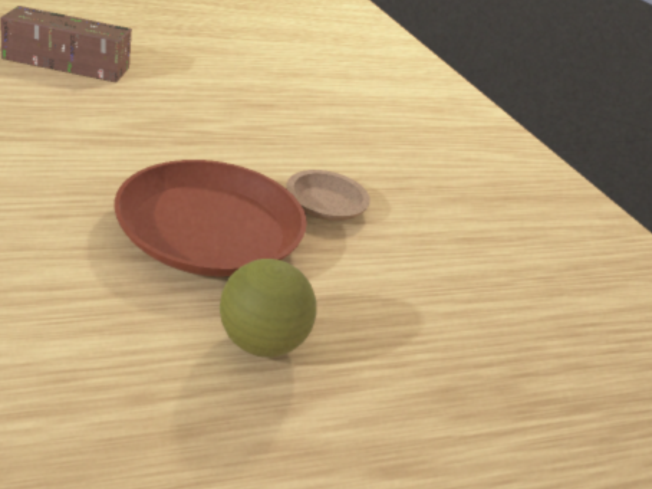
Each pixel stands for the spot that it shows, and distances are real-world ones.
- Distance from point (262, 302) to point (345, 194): 17 cm
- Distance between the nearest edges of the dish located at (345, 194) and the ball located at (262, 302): 9 cm
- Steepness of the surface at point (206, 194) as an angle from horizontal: 0°
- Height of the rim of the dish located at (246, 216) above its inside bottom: 1 cm
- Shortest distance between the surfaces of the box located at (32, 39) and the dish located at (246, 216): 14 cm
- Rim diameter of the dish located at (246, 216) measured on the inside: 10 cm
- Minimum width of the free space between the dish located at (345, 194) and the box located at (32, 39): 17 cm
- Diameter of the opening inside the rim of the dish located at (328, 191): 4 cm
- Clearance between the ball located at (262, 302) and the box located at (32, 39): 26 cm
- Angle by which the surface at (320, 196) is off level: 0°
